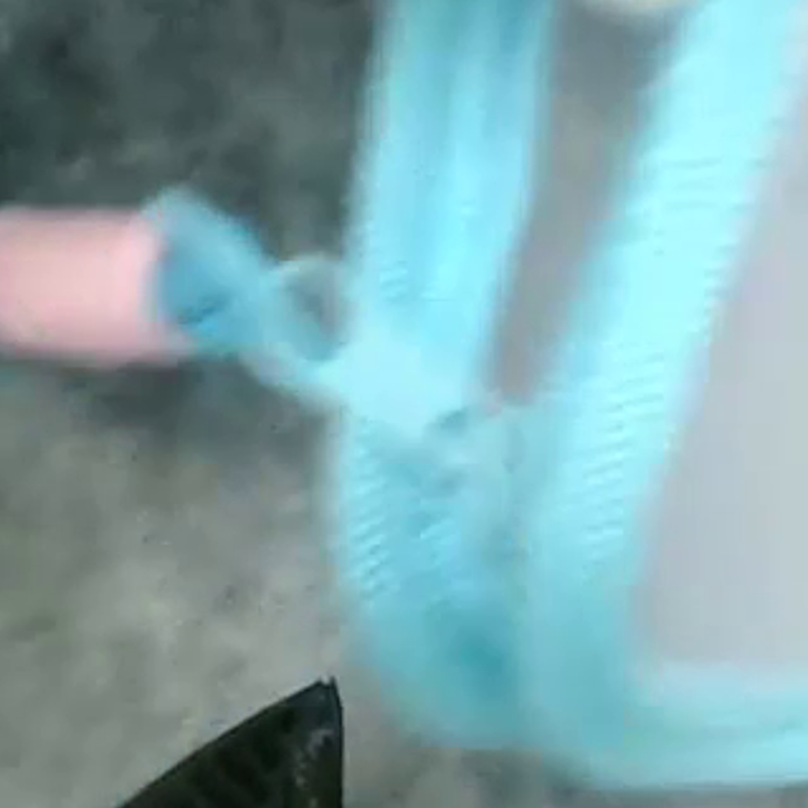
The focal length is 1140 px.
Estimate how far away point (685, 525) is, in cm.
19.5
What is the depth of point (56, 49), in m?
0.158
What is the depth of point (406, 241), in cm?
16.5
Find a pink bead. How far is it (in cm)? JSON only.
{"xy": [62, 282], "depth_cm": 14.4}
